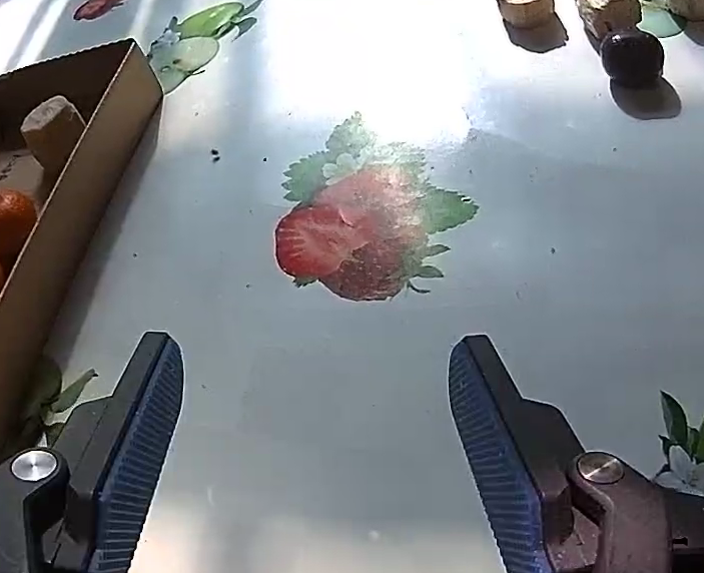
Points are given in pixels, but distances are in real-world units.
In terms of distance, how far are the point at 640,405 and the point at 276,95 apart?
213 mm

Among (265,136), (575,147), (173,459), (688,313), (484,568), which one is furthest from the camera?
(265,136)

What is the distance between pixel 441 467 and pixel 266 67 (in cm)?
22.2

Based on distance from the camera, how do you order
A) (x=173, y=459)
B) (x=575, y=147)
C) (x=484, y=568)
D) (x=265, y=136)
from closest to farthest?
(x=484, y=568), (x=173, y=459), (x=575, y=147), (x=265, y=136)

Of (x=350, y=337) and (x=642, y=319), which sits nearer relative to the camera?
(x=642, y=319)

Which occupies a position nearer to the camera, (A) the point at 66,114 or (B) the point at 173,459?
(B) the point at 173,459

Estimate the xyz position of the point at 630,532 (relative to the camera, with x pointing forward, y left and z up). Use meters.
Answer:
(0.070, -0.036, -0.033)

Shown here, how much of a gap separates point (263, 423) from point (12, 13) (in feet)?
1.656

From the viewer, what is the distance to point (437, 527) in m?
0.156

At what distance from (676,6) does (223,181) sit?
22.1cm

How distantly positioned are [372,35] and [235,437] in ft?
0.676

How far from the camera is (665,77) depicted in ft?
0.722

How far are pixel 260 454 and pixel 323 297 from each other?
5.8 centimetres

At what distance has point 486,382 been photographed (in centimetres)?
10.4

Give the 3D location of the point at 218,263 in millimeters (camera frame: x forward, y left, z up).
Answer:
(232, 51, 8)

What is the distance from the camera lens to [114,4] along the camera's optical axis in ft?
1.396

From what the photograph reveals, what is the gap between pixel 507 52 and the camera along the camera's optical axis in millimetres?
254

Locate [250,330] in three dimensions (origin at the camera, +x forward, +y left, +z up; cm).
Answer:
(21.0, 3.5, -1.5)

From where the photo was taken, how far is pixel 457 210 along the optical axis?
21.5 cm

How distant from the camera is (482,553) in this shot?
0.487ft

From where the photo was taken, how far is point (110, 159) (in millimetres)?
269

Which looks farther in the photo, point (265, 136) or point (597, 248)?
point (265, 136)

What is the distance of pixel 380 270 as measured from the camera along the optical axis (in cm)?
21.0
